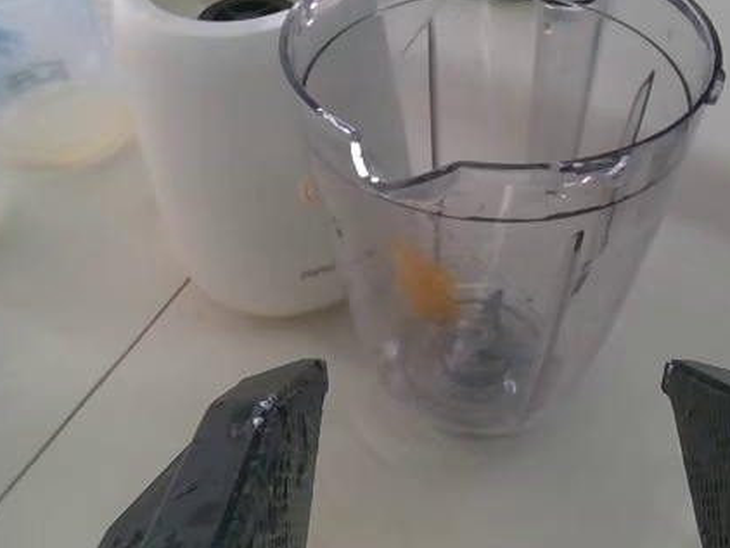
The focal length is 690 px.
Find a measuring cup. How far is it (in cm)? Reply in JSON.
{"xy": [504, 92], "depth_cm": 27.7}
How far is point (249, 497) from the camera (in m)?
0.066
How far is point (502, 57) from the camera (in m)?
0.267
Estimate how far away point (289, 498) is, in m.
0.081
